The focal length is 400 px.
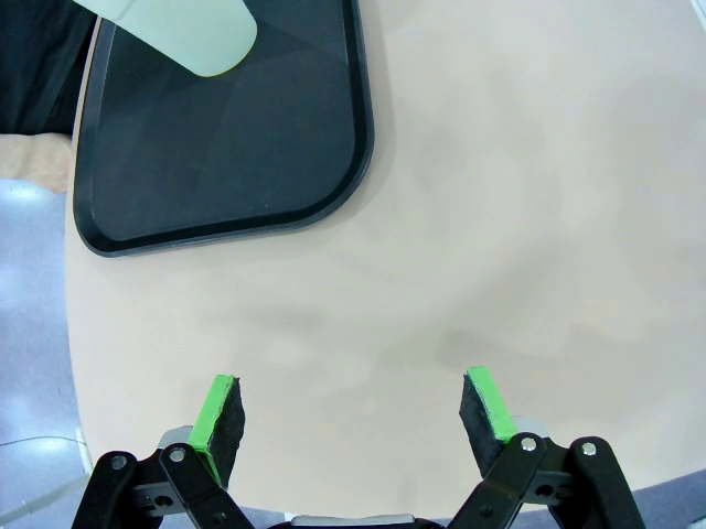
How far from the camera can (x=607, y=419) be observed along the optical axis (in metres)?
0.207

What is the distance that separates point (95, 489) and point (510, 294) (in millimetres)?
222

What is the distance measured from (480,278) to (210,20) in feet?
0.785

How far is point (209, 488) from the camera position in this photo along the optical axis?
7.8cm

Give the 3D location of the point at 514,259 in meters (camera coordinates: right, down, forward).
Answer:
(0.097, -0.007, 0.225)

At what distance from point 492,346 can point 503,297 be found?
0.030m

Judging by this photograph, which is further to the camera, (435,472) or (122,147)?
(122,147)

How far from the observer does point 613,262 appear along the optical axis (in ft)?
0.692

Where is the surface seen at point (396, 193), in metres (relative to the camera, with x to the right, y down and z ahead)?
(0.027, -0.048, 0.243)

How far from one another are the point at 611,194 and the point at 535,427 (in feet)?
0.607

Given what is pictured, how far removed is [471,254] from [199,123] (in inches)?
8.56

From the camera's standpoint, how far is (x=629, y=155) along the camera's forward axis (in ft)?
0.686

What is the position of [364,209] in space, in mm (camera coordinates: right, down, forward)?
(8, -38, 247)

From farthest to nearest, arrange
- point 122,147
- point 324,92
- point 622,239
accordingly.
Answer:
point 122,147
point 324,92
point 622,239

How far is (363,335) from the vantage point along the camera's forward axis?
24.4 centimetres

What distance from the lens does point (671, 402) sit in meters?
0.196

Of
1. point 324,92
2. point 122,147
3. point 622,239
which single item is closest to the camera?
point 622,239

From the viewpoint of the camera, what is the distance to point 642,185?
0.207m

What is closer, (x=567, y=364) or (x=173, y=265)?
(x=567, y=364)

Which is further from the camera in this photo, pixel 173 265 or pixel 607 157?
pixel 173 265

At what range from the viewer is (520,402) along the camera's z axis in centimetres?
22.1

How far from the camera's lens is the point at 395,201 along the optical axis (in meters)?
0.243
